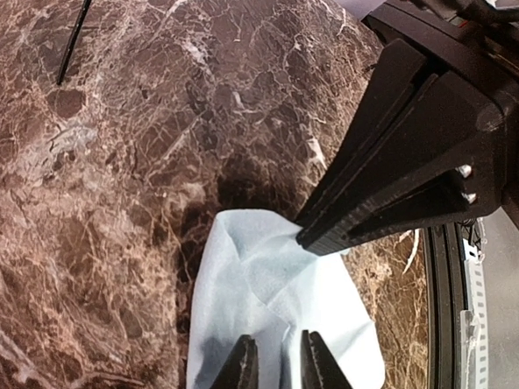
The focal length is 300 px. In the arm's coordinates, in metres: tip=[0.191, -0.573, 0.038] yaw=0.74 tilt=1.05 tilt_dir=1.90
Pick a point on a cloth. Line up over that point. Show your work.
Cloth: pixel (261, 288)
Going straight down, the gripper lands at: (280, 344)
Error right in the image ≈ 0.000 m
Error up in the image ≈ 0.022 m
Image right, in the arm's axes = (cos(yaw), sin(yaw)) = (cos(0.74), sin(0.74)) = (0.738, 0.674)
Image up, in the arm's axes = (-sin(yaw), cos(yaw)) = (-0.674, 0.738)
Move = error right × image right + error up × image up = 0.000 × (0.738, 0.674) + 0.022 × (-0.674, 0.738) = (-0.015, 0.016) m
Goal = tip + move = (0.191, -0.573) + (-0.015, 0.016) = (0.176, -0.557) m
Length of the move = √((-0.015)² + 0.016²) = 0.022 m
Lined up before the move (within 0.02 m)? 0.022 ≥ 0.02, so no
